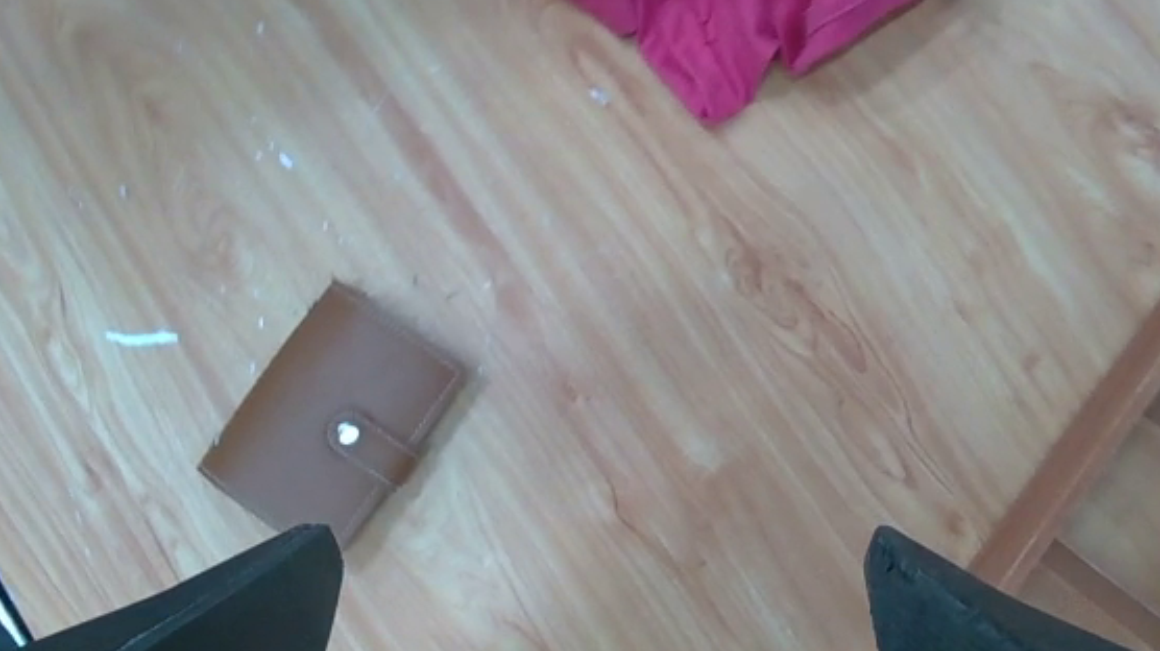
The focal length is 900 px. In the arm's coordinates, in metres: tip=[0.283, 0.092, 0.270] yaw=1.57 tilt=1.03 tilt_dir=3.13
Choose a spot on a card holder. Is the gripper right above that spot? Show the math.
Card holder: at (313, 455)
Where the gripper would land: (603, 565)
Offset right in the picture ≈ -0.125 m
Offset up in the picture ≈ 0.046 m
Picture right, in the arm's axes = (cos(yaw), sin(yaw)) = (cos(1.57), sin(1.57)) = (0.001, 1.000)
Picture up, in the arm's axes = (-sin(yaw), cos(yaw)) = (-1.000, 0.001)
Move = offset right × picture right + offset up × picture up = -0.125 × (0.001, 1.000) + 0.046 × (-1.000, 0.001) = (-0.046, -0.125) m
Target = tip + move = (0.283, 0.092) + (-0.046, -0.125) = (0.237, -0.033) m
Distance to move = √((-0.046)² + (-0.125)²) = 0.133 m
Lined up (within 0.02 m)? 0.133 ≥ 0.02, so no
